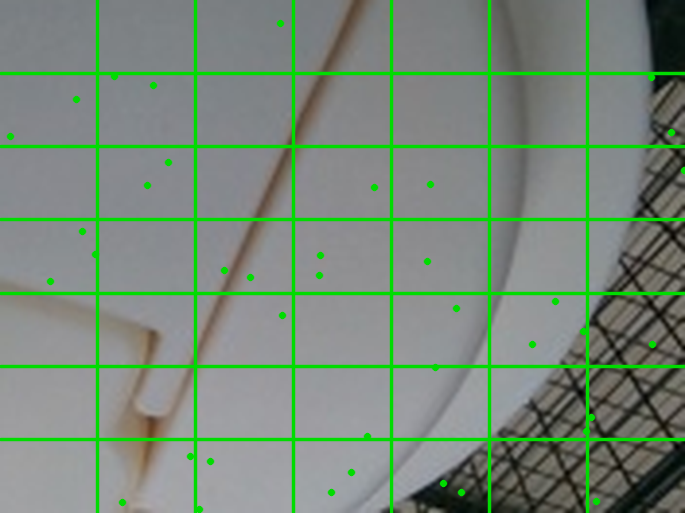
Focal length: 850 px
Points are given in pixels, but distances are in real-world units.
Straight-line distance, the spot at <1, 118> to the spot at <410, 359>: 0.04 m.
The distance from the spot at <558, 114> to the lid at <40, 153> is 0.04 m.
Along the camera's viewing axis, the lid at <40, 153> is 0.05 m out.
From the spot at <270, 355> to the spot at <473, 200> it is 0.02 m.
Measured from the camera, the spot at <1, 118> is 0.05 m away.
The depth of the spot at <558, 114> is 0.07 m.
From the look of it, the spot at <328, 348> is 0.07 m from the camera.
